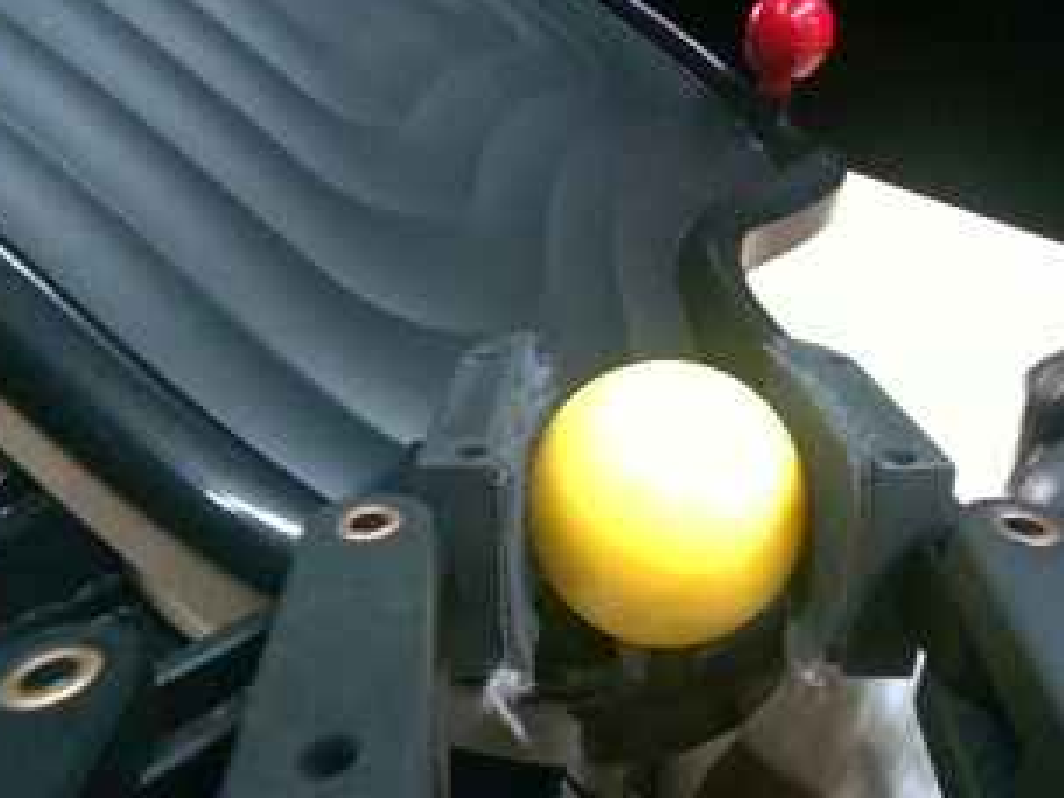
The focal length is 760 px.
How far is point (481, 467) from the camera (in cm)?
7.4
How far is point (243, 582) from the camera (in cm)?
9.8
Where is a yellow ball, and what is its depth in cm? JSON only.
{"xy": [666, 481], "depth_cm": 8.3}
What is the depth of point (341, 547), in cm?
6.9
